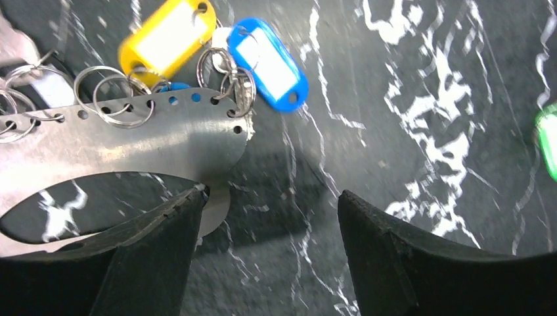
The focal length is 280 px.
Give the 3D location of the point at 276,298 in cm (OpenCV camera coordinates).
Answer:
(0.2, 8.6, 17.7)

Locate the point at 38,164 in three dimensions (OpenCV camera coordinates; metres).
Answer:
(-0.110, 0.002, 0.132)

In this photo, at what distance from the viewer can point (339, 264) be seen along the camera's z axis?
0.178 meters

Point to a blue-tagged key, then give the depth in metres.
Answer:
(269, 62), 0.129 metres

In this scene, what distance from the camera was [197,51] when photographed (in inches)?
5.18

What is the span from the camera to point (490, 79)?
0.160 meters

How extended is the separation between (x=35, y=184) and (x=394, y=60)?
189 millimetres

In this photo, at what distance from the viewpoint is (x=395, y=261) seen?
0.261 feet

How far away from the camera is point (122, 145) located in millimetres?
136

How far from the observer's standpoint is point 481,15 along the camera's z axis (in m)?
0.149

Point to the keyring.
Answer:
(123, 124)

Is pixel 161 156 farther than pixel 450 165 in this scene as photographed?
No

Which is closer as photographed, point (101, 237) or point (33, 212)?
point (101, 237)

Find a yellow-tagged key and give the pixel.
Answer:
(167, 33)

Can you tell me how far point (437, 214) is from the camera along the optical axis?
7.08 inches

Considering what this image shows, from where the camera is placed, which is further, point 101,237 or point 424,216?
point 424,216

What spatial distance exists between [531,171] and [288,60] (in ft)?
0.580

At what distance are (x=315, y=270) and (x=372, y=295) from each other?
8.2 cm

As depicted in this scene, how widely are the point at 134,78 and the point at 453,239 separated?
21.3 centimetres

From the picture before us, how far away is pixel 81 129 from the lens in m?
0.131
